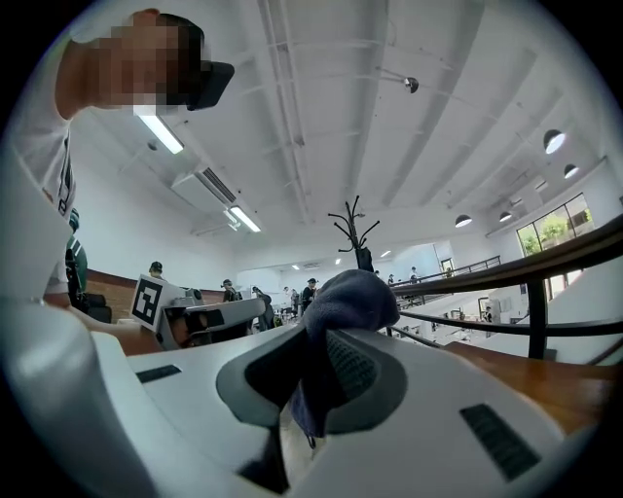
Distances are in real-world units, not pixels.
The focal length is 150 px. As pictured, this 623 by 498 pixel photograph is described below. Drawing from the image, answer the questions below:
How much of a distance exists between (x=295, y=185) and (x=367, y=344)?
4.239 meters

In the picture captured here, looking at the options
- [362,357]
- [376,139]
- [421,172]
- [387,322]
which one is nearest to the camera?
[362,357]

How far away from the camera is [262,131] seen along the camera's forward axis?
2.442 m

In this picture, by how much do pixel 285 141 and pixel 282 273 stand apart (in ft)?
15.523

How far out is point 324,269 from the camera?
229.52 inches

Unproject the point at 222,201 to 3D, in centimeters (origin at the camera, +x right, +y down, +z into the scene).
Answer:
(-239.0, -136.1, 345.4)

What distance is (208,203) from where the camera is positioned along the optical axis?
134.82 inches

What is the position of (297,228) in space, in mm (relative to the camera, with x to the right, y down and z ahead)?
(-589, -986, 5789)

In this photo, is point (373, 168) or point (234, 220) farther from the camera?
point (234, 220)

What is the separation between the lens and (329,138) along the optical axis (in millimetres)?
2800

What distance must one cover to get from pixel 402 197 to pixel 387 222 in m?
1.029

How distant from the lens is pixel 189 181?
102.68 inches

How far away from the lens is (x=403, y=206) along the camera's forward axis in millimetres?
5004

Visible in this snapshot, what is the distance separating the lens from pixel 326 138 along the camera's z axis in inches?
110.27

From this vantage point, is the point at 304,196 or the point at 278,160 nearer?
the point at 278,160

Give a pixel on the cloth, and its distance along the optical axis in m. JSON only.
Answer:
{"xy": [347, 296], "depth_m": 0.102}

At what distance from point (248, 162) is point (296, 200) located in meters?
1.858

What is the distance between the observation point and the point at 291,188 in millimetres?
4022
